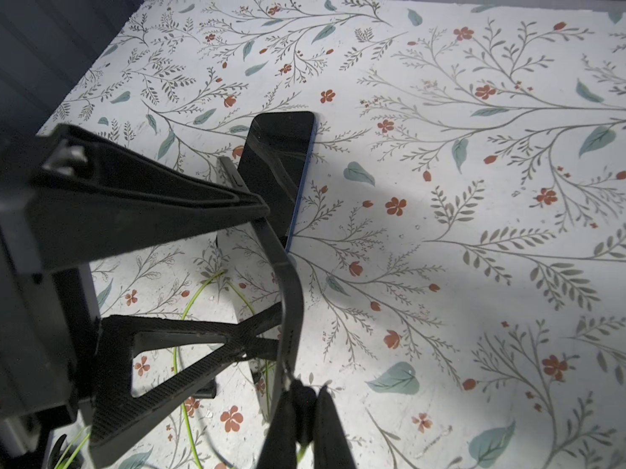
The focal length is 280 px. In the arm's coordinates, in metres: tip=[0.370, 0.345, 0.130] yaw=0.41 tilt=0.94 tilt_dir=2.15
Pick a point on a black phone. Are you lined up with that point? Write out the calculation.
Black phone: pixel (272, 165)
Where the gripper would land if lowered straight down: (310, 410)
Offset right in the picture ~ -0.059 m
Offset up in the picture ~ 0.187 m
Picture right, in the arm's axes = (cos(yaw), sin(yaw)) = (cos(0.41), sin(0.41)) = (0.917, 0.399)
Picture up, in the arm's axes = (-sin(yaw), cos(yaw)) = (-0.399, 0.917)
Move = offset right * picture right + offset up * picture up = -0.059 * (0.917, 0.399) + 0.187 * (-0.399, 0.917) = (-0.129, 0.148) m
Goal = tip + move = (0.370, 0.345) + (-0.129, 0.148) = (0.241, 0.493) m
Distance to move = sqrt((-0.129)**2 + 0.148**2) = 0.196 m
Lined up (within 0.02 m)? 0.196 >= 0.02, so no
